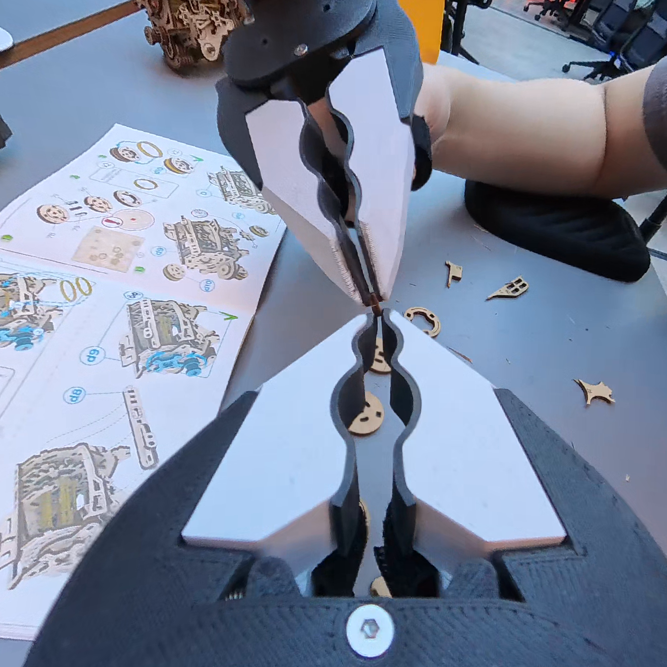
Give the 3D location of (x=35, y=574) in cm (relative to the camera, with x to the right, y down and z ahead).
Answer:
(-10.0, 8.3, 14.8)

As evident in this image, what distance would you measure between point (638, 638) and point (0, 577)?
185 millimetres

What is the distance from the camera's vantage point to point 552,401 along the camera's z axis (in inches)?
9.23

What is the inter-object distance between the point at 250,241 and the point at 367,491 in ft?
0.567

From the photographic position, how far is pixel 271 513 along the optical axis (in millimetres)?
69

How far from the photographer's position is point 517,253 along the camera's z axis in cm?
33.0

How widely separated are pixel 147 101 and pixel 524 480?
40.8 centimetres

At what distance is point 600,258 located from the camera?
0.325 meters

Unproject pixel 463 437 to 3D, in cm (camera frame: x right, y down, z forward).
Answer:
(2.7, 2.2, 7.9)

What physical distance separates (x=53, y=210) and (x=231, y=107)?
135mm

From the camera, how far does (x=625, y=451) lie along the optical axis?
0.720 ft

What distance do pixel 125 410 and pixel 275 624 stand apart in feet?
0.526

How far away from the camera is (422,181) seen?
0.188 metres

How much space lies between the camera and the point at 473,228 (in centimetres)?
34.0

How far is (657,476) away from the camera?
0.694ft

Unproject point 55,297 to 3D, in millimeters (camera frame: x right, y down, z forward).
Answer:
(-132, -17, 217)

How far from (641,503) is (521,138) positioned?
0.276 m

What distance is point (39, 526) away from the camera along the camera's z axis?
0.517 ft
